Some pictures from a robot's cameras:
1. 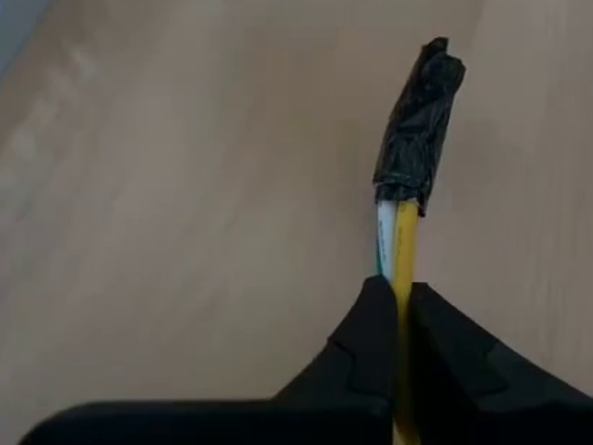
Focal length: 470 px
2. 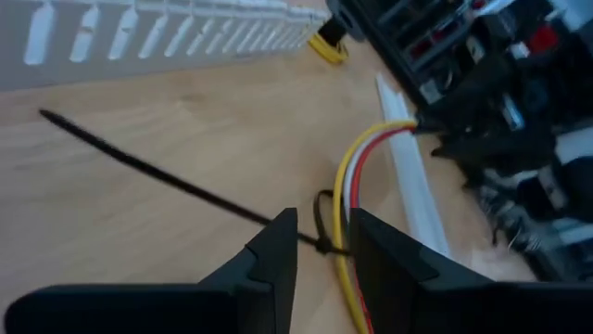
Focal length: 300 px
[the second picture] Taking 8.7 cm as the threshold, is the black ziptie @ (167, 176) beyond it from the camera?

Yes.

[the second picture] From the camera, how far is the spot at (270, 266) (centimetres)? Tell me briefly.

Estimated at 6.5 cm.

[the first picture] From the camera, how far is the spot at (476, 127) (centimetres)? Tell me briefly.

Roughly 14.2 cm.

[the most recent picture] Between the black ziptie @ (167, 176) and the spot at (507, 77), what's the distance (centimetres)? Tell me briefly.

About 26.8 cm, straight-line.

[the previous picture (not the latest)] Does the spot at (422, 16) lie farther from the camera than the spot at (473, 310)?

Yes.

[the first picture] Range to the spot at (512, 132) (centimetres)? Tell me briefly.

The depth is 13.9 cm.

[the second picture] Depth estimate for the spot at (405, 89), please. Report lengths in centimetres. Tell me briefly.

It's about 43.5 cm away.

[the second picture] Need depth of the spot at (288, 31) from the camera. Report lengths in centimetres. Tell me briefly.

About 21.1 cm from the camera.

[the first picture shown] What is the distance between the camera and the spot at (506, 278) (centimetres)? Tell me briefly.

Looks like 12.4 cm.

